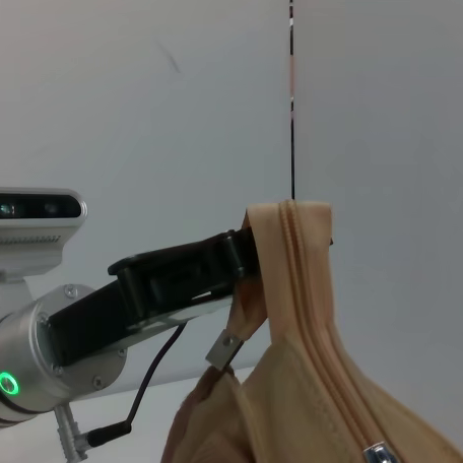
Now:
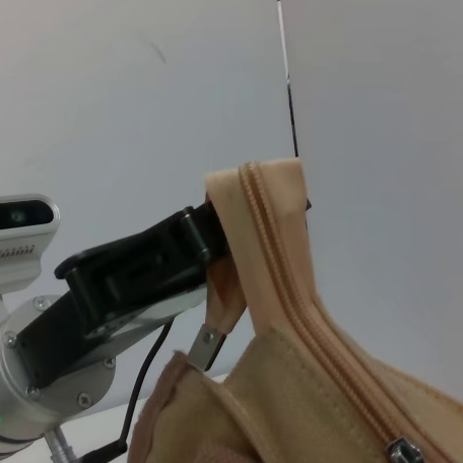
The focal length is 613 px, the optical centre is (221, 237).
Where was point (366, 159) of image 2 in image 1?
[367, 189]
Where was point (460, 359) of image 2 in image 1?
[433, 387]
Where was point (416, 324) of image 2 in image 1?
[396, 349]
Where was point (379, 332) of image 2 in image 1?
[360, 352]
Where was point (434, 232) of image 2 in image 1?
[423, 265]
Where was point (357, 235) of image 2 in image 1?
[351, 258]
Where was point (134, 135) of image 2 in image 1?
[152, 138]
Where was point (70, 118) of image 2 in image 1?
[94, 115]
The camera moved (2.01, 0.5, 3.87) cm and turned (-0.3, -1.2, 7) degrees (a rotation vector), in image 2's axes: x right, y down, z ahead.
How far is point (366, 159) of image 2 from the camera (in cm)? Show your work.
Same point in image 1: (367, 189)
Lens distortion: small
With the camera's turn undone = (367, 189) rotated by (0.3, 1.2, -7) degrees = (373, 167)
Shift in y = 167 − 159 = 8 px, too small to triangulate
Depth ≈ 71.5 cm
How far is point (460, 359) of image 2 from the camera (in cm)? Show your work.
Same point in image 1: (433, 387)
Lens distortion: small
With the camera's turn undone = (433, 387) rotated by (0.3, 1.2, -7) degrees = (464, 357)
Shift in x = 464 − 460 = 4 px, too small to triangulate
Depth ≈ 64.2 cm
